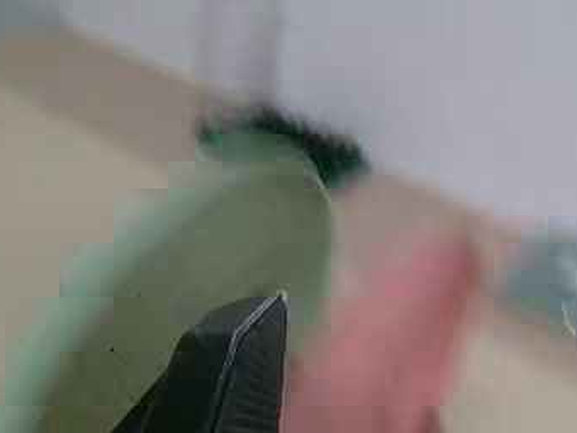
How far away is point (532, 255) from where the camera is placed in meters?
0.582

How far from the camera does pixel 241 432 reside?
0.238 ft

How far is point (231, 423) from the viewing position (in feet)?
0.228

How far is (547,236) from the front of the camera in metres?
0.615

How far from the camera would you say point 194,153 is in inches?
28.90

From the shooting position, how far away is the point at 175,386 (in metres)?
0.072

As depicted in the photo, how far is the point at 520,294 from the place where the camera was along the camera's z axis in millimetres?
527

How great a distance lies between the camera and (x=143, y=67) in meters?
0.864
